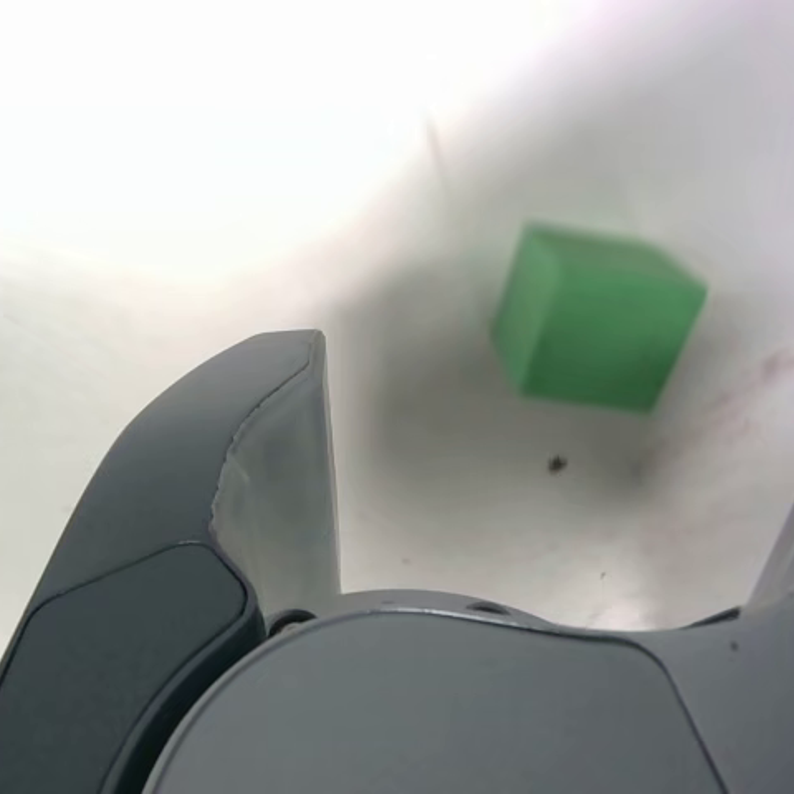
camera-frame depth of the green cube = 173 millimetres
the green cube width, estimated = 54 millimetres
